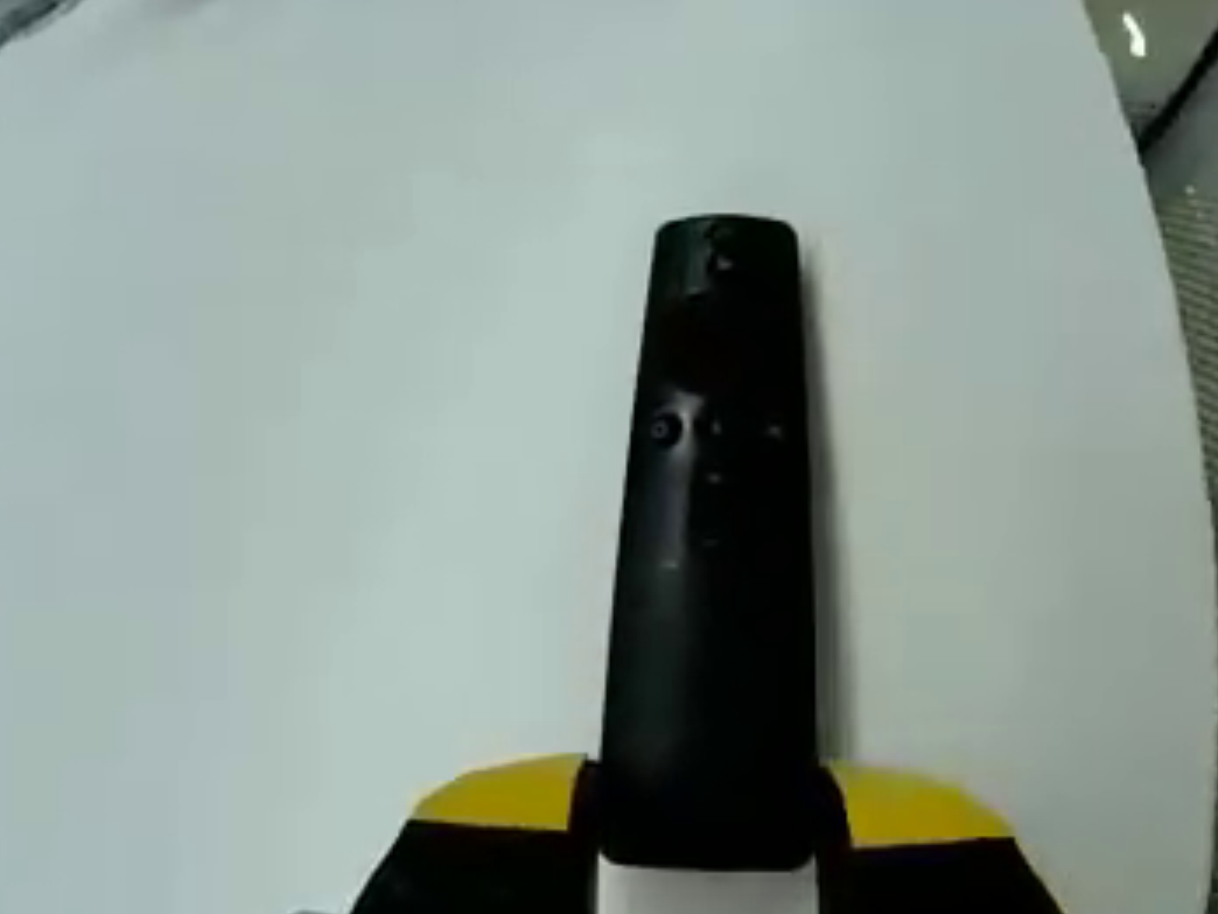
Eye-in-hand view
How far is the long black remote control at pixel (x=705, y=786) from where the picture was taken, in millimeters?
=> 108 millimeters
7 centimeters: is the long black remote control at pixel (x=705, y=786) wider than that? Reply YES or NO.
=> NO
